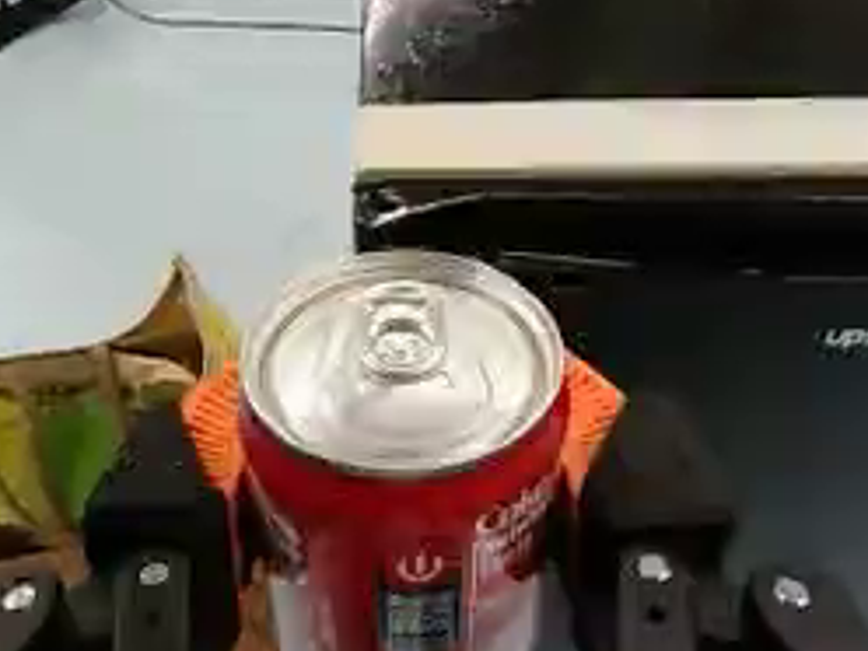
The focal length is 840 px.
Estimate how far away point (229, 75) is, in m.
2.00
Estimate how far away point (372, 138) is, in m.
0.37
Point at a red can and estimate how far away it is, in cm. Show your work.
Pixel: (404, 579)
Endpoints: (267, 526), (544, 526)
Apparent span = 544 - 267 = 277 px
Physical span ≈ 4.8 cm
Distance from the camera = focal length · physical span / apparent span = 840 · 4.8 / 277 = 14.6 cm
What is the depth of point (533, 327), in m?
0.15
